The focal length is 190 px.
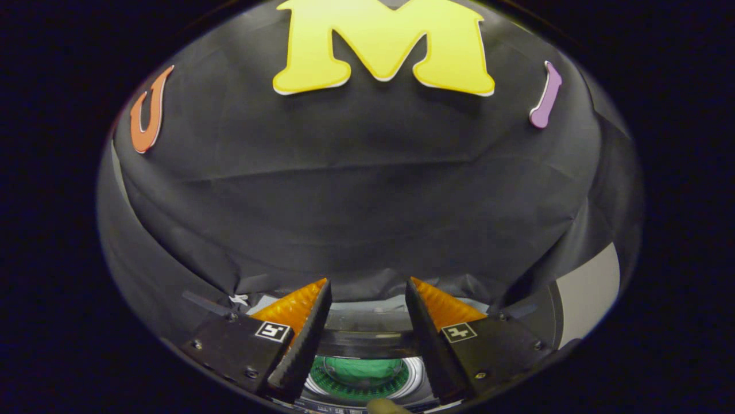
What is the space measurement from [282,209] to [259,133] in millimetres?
217

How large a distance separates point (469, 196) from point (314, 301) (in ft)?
1.501

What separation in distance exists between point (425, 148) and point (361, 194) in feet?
0.575

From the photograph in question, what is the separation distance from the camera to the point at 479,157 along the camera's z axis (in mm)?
349

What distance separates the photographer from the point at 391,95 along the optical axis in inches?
9.53

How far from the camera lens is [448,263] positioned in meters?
0.726

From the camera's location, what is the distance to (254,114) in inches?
8.96

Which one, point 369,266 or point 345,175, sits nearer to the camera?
point 345,175

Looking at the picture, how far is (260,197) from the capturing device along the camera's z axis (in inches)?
14.55

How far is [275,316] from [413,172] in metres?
0.358

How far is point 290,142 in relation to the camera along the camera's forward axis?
28.6cm

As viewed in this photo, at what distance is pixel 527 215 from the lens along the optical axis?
0.515 meters

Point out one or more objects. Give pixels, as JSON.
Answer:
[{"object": "washing machine", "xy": [368, 351]}, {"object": "pale panel", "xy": [591, 287]}]

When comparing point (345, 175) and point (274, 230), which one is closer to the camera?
point (345, 175)

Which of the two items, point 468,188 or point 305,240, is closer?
point 468,188

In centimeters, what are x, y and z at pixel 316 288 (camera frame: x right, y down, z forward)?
(-4.5, 7.4, 13.2)

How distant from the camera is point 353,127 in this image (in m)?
0.282

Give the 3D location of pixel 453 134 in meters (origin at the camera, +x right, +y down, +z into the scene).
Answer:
(0.155, -0.163, 0.306)
